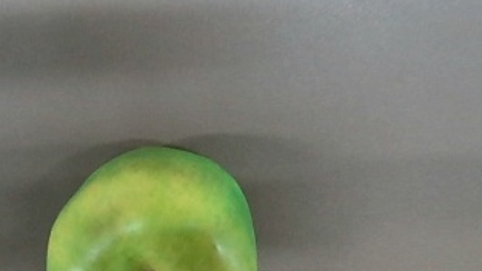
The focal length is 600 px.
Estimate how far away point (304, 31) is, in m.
0.252
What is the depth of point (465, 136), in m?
0.258
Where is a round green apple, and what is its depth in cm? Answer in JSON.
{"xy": [153, 247], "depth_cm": 20.0}
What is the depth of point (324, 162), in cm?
26.0
